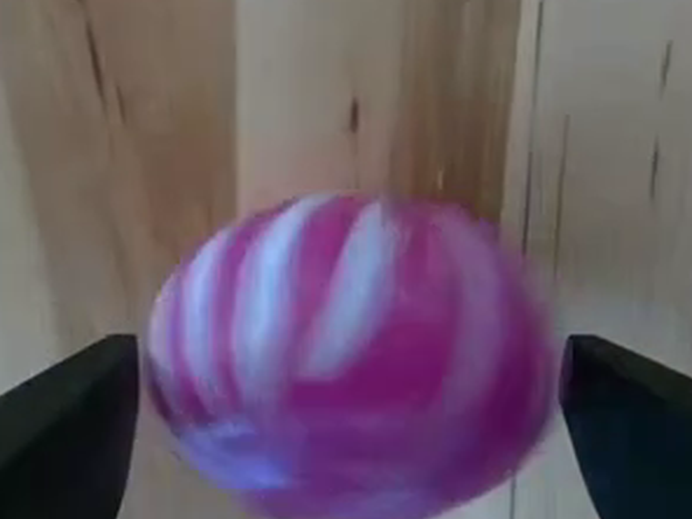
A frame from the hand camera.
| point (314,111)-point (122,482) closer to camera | Point (122,482). |
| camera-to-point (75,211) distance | 5.0 in. |
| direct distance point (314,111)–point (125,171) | 1.3 in. |
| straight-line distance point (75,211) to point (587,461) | 3.5 in. |
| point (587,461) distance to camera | 4.0 in. |
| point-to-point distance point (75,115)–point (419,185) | 2.3 in. |
